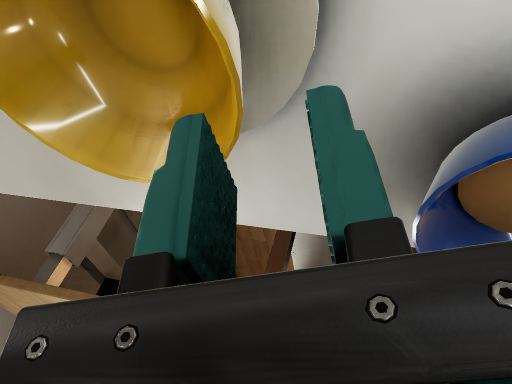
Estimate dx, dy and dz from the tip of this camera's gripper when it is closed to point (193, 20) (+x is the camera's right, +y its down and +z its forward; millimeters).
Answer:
(-36, -73, 71)

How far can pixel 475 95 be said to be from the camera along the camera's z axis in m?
0.218

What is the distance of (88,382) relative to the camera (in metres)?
0.064

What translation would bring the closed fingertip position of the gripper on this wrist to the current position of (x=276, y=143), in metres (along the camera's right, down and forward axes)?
(0.011, -0.021, 0.158)

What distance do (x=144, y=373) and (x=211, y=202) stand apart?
5.5 centimetres

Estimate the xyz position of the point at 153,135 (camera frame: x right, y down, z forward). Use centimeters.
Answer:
(-6.2, -3.4, 23.4)

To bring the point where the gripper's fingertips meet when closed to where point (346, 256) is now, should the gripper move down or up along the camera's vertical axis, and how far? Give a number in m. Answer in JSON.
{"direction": "down", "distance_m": 0.029}

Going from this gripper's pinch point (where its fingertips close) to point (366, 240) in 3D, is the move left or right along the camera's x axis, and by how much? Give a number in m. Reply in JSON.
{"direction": "right", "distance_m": 0.017}

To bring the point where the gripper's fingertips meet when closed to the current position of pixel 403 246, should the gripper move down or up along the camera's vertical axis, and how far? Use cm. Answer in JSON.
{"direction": "down", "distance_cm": 2.5}

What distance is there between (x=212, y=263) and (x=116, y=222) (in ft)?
5.859

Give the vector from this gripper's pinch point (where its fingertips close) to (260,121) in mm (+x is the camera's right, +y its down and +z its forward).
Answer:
(-1, -30, 121)

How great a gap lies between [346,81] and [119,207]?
0.295 metres

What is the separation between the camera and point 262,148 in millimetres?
297

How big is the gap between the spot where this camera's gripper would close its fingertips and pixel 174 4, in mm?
113

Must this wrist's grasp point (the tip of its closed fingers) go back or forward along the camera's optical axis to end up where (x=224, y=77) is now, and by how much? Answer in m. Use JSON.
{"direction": "forward", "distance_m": 0.071}

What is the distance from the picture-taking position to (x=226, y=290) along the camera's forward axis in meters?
0.069

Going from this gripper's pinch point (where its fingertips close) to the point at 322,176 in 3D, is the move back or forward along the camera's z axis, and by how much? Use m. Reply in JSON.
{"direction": "back", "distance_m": 0.040}

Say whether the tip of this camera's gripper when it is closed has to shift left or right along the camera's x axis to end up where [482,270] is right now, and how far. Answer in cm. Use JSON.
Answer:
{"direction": "right", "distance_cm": 3.1}

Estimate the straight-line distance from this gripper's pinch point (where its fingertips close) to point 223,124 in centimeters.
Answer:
7.0

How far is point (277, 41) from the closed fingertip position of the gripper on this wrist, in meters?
0.104
